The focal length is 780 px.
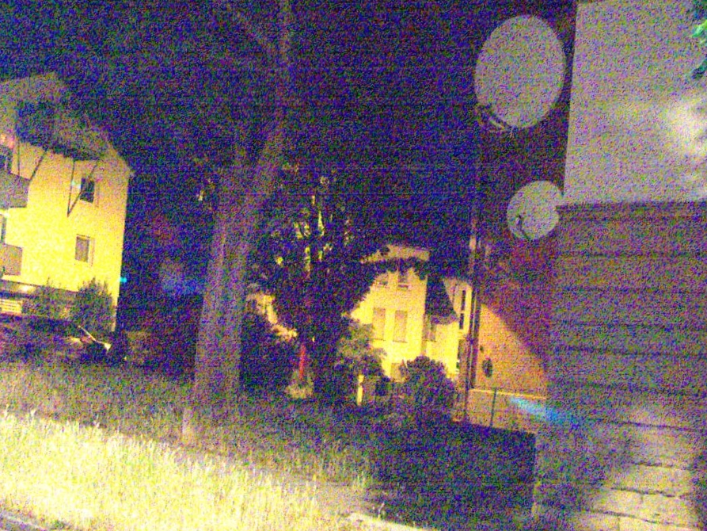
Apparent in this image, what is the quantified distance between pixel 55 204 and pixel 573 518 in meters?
31.0

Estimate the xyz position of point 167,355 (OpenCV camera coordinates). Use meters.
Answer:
(-4.93, 2.28, 20.20)

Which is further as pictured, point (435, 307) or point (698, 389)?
point (435, 307)

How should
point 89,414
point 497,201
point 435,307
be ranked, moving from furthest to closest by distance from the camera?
1. point 435,307
2. point 497,201
3. point 89,414

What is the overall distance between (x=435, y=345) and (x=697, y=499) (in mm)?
37660

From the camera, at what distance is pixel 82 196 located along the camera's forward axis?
34426mm

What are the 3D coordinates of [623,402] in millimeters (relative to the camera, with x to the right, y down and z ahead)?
(2393, 1189, 7205)

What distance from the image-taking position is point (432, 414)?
14.2 metres

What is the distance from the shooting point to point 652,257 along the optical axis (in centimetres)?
730

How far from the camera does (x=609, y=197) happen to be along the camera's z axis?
297 inches

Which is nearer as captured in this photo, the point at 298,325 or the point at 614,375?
the point at 614,375

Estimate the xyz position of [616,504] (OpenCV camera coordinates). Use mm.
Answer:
(2306, 2039, 7027)

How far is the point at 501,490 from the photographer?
29.9 ft

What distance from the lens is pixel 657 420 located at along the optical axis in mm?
7061

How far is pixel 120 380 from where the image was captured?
14676 millimetres

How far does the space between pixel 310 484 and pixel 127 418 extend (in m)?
3.62

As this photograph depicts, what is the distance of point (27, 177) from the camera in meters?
32.3

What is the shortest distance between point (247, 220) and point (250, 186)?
51 centimetres

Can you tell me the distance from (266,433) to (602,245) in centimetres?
515

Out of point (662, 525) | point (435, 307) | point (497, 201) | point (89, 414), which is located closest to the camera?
point (662, 525)

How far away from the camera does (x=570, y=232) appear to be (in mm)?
7623

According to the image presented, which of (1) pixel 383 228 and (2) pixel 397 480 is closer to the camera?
(2) pixel 397 480

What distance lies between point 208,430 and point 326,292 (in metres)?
11.7
